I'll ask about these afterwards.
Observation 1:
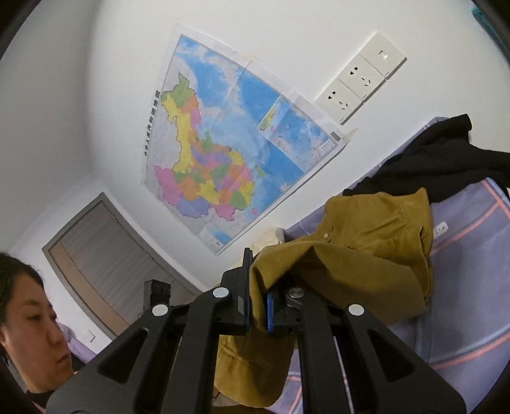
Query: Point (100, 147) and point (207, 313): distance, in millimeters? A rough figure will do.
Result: 1616 mm
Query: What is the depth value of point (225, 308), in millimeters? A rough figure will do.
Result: 71 mm
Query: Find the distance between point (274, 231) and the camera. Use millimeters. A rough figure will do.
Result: 678 mm
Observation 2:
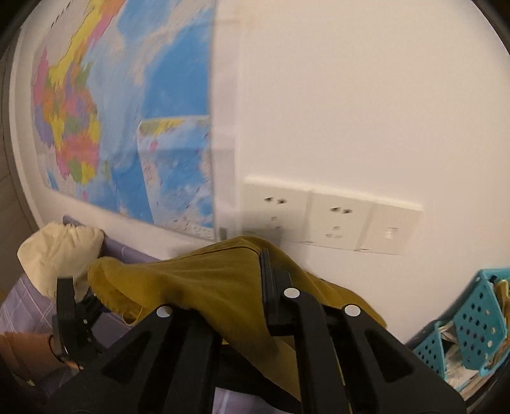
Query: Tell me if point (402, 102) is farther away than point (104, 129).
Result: nope
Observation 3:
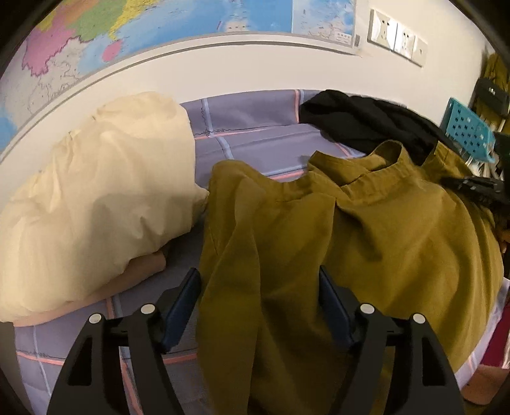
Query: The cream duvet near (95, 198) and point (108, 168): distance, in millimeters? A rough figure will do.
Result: 27 mm
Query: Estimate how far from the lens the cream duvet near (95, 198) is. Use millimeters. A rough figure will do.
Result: 103 mm
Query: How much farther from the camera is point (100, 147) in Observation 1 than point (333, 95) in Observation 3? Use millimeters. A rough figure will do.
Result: 818 mm
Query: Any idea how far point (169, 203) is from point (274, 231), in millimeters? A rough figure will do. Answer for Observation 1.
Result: 659 mm
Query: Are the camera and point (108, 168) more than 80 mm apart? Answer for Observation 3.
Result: yep
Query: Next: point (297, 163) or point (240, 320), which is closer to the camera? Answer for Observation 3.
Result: point (240, 320)
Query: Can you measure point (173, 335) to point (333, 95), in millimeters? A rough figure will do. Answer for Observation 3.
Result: 365 mm
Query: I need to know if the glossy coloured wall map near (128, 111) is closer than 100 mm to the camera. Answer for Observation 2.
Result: nope
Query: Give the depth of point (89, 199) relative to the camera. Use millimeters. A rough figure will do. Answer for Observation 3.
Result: 100 mm
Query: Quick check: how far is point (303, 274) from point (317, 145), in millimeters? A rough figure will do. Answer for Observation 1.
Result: 458 mm
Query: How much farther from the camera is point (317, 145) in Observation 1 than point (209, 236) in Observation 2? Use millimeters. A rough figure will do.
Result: 152 mm
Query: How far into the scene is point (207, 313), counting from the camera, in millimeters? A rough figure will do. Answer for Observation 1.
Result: 63 mm
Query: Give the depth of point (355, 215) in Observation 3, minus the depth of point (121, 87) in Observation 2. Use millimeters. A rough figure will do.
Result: -93 mm
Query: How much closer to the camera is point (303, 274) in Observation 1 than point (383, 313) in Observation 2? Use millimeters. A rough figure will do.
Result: 241 mm
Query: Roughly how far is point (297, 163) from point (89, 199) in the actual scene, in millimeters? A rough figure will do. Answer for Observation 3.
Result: 206 mm
